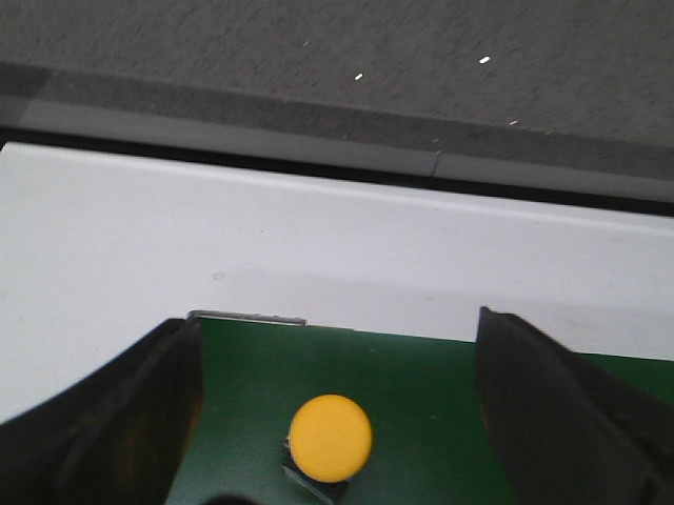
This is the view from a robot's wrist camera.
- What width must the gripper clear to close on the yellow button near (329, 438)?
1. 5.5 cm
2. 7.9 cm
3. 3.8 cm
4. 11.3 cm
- 3.
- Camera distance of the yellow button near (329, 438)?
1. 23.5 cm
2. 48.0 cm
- 1.
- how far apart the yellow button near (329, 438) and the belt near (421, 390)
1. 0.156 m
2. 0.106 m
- 2.
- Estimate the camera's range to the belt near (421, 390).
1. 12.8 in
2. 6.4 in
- 1.
